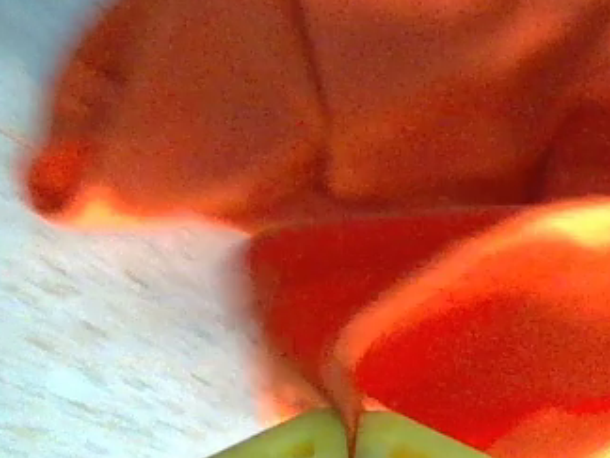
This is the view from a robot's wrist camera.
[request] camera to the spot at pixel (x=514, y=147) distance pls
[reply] 287 mm
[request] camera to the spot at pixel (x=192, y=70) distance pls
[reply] 255 mm
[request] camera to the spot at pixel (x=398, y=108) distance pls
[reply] 275 mm
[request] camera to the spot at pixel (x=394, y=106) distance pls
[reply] 275 mm
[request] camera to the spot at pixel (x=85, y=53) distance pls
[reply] 252 mm
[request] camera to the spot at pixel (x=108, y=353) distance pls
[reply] 250 mm
